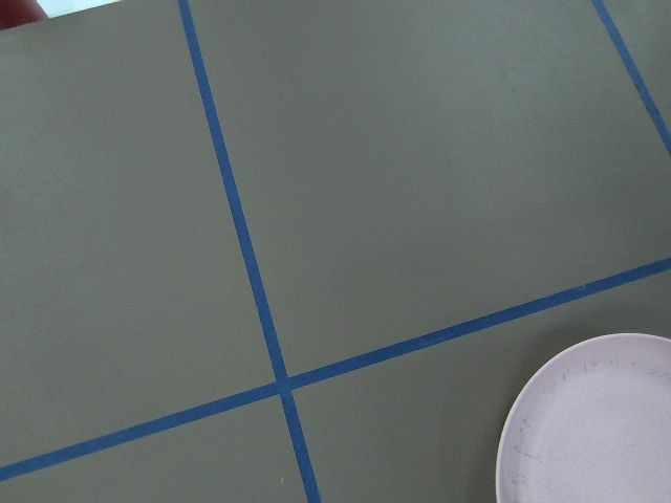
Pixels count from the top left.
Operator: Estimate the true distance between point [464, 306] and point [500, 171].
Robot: Around 12.8 centimetres.
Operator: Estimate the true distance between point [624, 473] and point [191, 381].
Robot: Around 34.7 centimetres.
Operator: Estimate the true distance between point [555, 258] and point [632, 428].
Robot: Around 14.7 centimetres.
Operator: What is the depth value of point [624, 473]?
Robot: Around 37.7 centimetres.
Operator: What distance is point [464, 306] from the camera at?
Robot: Around 40.8 centimetres.
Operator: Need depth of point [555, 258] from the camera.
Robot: Around 41.9 centimetres.
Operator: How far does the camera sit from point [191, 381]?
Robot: Around 39.1 centimetres.
